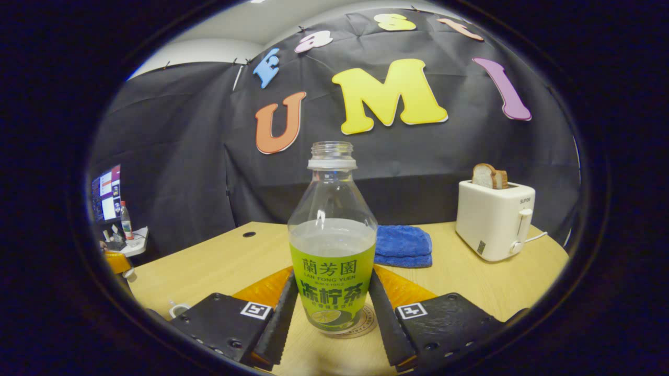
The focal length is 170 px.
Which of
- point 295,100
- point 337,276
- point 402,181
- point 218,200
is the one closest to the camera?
point 337,276

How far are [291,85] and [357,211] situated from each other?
86.0 cm

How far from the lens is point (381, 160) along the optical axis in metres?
0.498

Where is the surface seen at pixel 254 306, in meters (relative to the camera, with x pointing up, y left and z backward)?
(-0.069, 0.044, -0.061)

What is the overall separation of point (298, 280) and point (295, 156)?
2.038ft

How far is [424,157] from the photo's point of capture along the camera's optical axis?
17.04 inches

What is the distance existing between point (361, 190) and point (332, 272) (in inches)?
18.33

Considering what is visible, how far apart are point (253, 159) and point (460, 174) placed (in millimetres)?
889

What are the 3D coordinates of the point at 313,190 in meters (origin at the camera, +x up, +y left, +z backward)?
(0.001, 0.015, -0.106)

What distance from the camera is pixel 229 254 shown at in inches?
15.81

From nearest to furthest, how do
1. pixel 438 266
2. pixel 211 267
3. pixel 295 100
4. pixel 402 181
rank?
pixel 438 266 < pixel 211 267 < pixel 402 181 < pixel 295 100

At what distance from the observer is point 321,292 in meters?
0.095

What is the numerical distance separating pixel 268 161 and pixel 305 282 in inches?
29.21

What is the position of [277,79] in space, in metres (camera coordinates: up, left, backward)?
(0.723, 0.336, -0.697)

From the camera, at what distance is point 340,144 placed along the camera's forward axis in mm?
101

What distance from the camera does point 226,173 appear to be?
90.2 centimetres

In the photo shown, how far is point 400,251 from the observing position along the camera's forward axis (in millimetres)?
310

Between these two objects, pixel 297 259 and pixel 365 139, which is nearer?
pixel 297 259

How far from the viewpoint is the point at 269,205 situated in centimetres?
76.6

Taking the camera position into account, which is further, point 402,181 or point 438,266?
point 402,181

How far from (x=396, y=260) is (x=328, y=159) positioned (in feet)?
0.986

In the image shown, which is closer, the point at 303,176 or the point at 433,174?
the point at 433,174

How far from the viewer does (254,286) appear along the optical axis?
9.0cm
